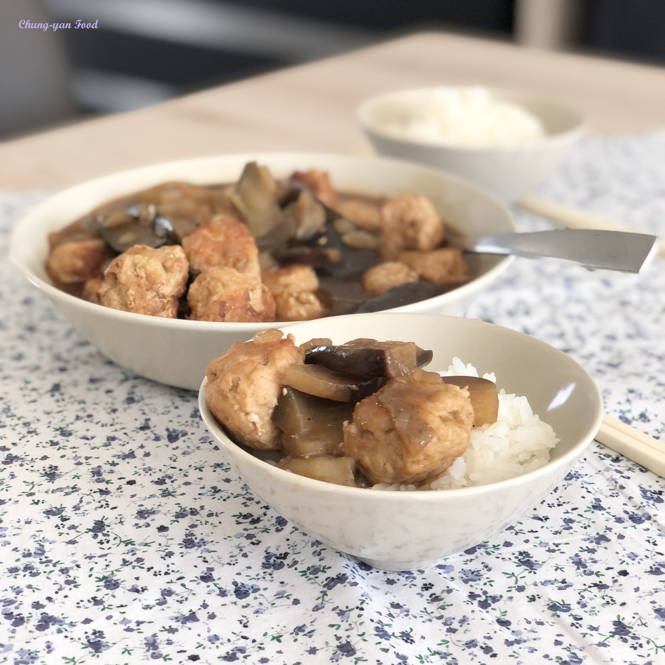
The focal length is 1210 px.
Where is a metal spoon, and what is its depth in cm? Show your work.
Position in the image: (569, 247)
Edge pixels: (447, 239), (650, 251)
Apparent size = sqrt((650 - 447)**2 + (251 - 239)**2) = 203 px
True size ~ 7.8 cm
Depth = focal length * true size / apparent size = 1210 * 7.8 / 203 = 46.5 cm
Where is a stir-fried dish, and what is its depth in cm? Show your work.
Position in the image: (255, 252)
Edge pixels: (49, 255), (458, 252)
Apparent size = sqrt((458 - 49)**2 + (255 - 252)**2) = 409 px
True size ~ 17.2 cm
Depth = focal length * true size / apparent size = 1210 * 17.2 / 409 = 50.9 cm
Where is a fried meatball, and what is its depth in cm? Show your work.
Position in the image: (410, 429)
Edge pixels: (346, 454), (469, 404)
Apparent size = sqrt((469 - 346)**2 + (454 - 404)**2) = 133 px
True size ~ 4.0 cm
Depth = focal length * true size / apparent size = 1210 * 4.0 / 133 = 36.4 cm
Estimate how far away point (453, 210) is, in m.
0.575
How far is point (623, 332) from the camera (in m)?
0.542
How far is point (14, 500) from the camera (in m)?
0.420
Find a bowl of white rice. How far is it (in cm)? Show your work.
Position in the image: (475, 476)
Edge pixels: (278, 513), (594, 386)
Apparent size = sqrt((594 - 278)**2 + (513 - 386)**2) = 341 px
True size ~ 10.6 cm
Depth = focal length * true size / apparent size = 1210 * 10.6 / 341 = 37.6 cm
